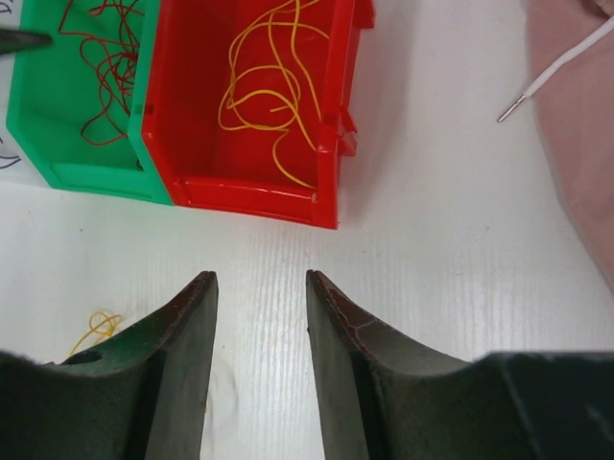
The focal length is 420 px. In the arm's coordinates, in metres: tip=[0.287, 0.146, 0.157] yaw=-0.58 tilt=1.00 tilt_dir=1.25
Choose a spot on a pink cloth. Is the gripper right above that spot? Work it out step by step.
Pink cloth: pixel (605, 98)
Where the gripper would land: (340, 268)
Gap right in the image ≈ 0.146 m
Gap up in the image ≈ 0.090 m
Image right, in the arm's axes = (cos(yaw), sin(yaw)) = (cos(-0.58), sin(-0.58)) = (0.836, -0.548)
Image up, in the arm's axes = (-sin(yaw), cos(yaw)) = (0.548, 0.836)
Move = gap right × image right + gap up × image up = 0.146 × (0.836, -0.548) + 0.090 × (0.548, 0.836) = (0.171, -0.005) m
Goal = tip + move = (0.287, 0.146) + (0.171, -0.005) = (0.458, 0.141) m
Length of the move = √(0.171² + (-0.005)²) = 0.171 m
Lined up (within 0.02 m)? 0.171 ≥ 0.02, so no
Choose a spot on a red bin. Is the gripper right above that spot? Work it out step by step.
Red bin: pixel (219, 187)
Where the gripper would land: (340, 268)
Gap right in the image ≈ -0.070 m
Gap up in the image ≈ 0.054 m
Image right, in the arm's axes = (cos(yaw), sin(yaw)) = (cos(-0.58), sin(-0.58)) = (0.836, -0.548)
Image up, in the arm's axes = (-sin(yaw), cos(yaw)) = (0.548, 0.836)
Move = gap right × image right + gap up × image up = -0.070 × (0.836, -0.548) + 0.054 × (0.548, 0.836) = (-0.029, 0.084) m
Goal = tip + move = (0.287, 0.146) + (-0.029, 0.084) = (0.258, 0.230) m
Length of the move = √((-0.029)² + 0.084²) = 0.089 m
Lined up (within 0.02 m)? 0.089 ≥ 0.02, so no
